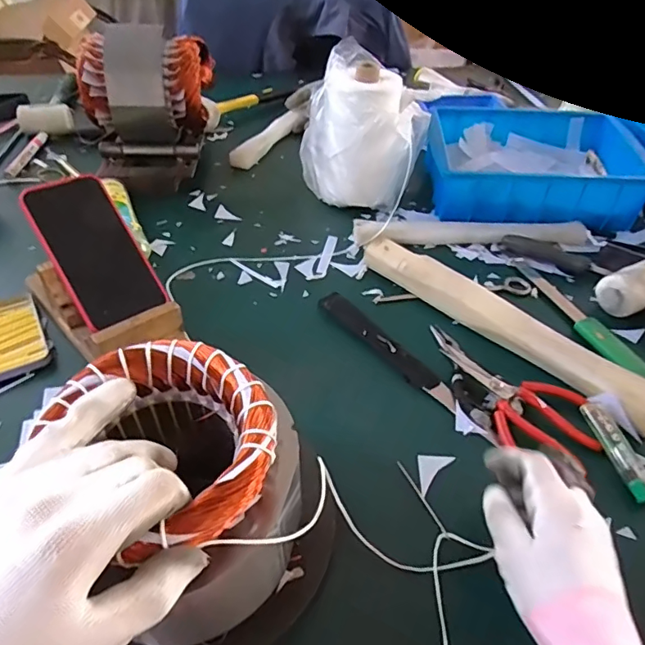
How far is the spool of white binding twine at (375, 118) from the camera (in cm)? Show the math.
Edge pixels: (389, 69), (328, 204)
Actual size parallel to the image plane ≈ 20.1 cm
Size in the image = √((389 − 328)² + (204 − 69)²) = 148 px
Focal length ≈ 510 px
Distance from the camera = focal length × actual size / size in the image = 510 × 20.1 / 148 = 69.3 cm
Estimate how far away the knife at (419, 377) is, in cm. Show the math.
Edge pixels: (324, 296), (498, 442)
Actual size parallel to the image plane ≈ 22.2 cm
Size in the image = √((498 − 324)² + (442 − 296)²) = 227 px
Distance from the camera = focal length × actual size / size in the image = 510 × 22.2 / 227 = 49.9 cm
